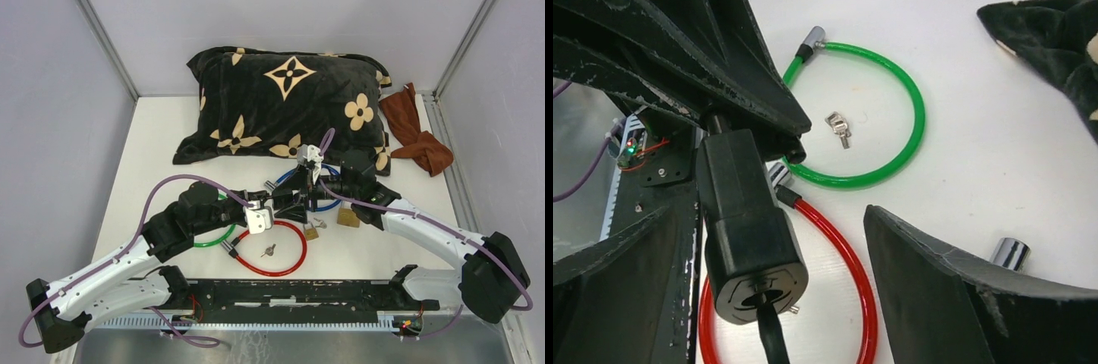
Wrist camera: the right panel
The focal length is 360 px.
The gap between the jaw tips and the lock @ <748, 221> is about 5.6 cm.
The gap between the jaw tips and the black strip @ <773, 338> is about 6.0 cm.
